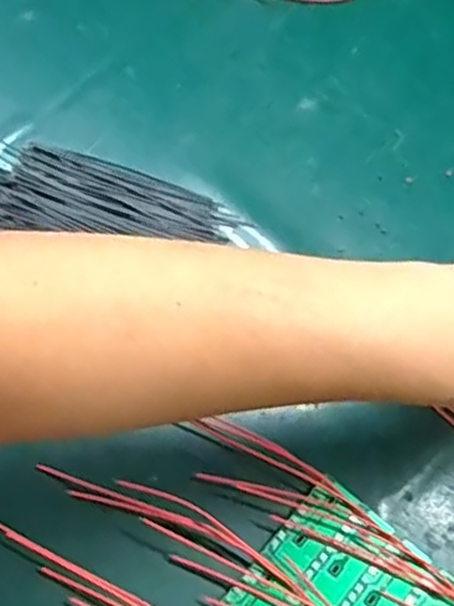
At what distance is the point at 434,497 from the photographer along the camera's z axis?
0.37m

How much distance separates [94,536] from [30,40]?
31.5 centimetres

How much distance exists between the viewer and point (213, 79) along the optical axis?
0.48 metres

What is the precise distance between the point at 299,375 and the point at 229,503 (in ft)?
0.39

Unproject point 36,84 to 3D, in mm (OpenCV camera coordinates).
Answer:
(-120, -136, 461)

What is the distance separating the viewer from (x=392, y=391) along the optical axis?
277 millimetres

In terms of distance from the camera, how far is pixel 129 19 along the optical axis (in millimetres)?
491

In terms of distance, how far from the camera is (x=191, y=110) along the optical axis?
464mm

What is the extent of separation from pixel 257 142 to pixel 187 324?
0.772ft

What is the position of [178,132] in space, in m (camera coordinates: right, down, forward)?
(-0.031, -0.103, 0.457)

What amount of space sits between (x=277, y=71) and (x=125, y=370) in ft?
0.97

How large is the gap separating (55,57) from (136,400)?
0.30 m

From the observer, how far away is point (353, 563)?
0.35 metres

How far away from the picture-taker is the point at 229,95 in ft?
1.54

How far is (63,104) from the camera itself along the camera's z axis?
1.510 ft

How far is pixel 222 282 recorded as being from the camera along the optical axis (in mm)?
259

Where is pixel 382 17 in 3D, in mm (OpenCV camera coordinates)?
(98, -183, 506)

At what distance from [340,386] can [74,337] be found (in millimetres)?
98
